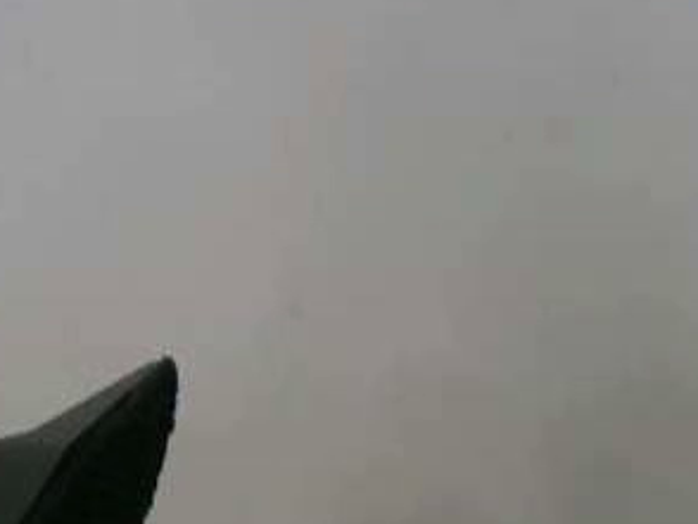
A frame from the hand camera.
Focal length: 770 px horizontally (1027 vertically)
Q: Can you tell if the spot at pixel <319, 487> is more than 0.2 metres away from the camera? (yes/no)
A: Yes.
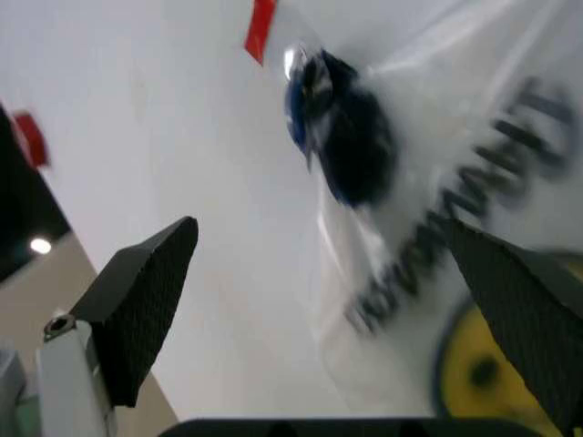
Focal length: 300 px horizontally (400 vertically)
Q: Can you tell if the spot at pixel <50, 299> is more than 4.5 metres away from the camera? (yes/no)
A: No.
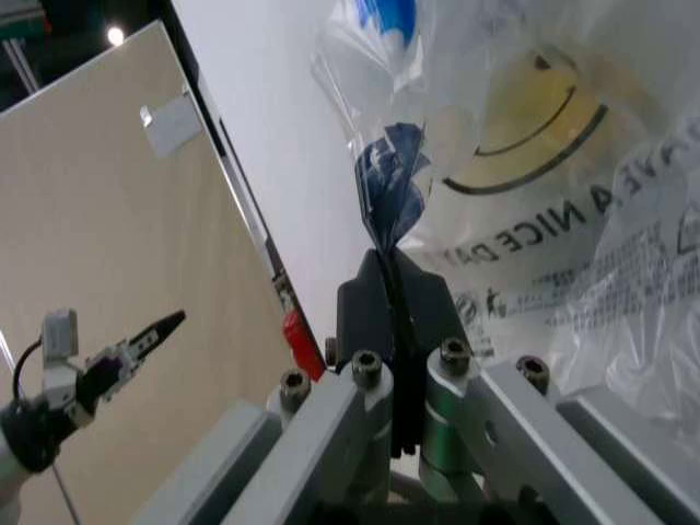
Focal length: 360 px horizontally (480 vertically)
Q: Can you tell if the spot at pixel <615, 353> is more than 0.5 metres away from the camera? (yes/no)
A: No.
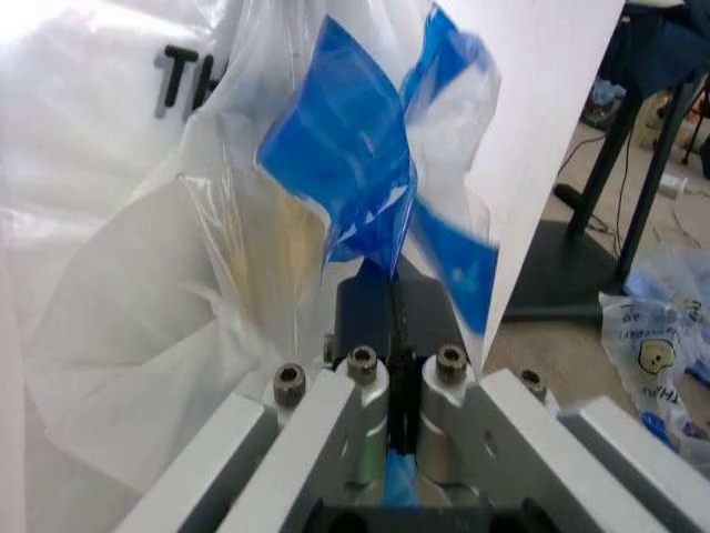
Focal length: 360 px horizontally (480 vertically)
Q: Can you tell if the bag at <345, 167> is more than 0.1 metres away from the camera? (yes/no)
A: Yes.
